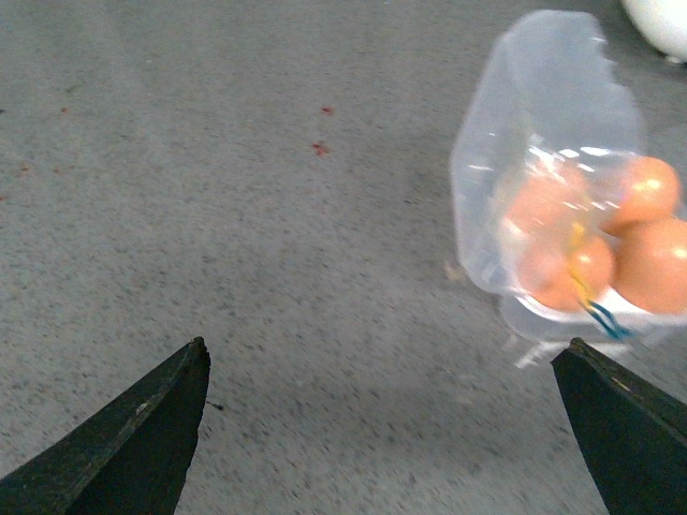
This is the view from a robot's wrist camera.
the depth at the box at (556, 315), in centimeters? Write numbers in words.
Twenty-one centimetres.
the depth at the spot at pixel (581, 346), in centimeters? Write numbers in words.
Ten centimetres.
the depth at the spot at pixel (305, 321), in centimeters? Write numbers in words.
Twenty-five centimetres.
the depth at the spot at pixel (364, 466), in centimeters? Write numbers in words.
Twenty centimetres.
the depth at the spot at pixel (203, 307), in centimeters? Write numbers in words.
Twenty-six centimetres.
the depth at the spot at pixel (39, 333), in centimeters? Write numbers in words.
Twenty-six centimetres.
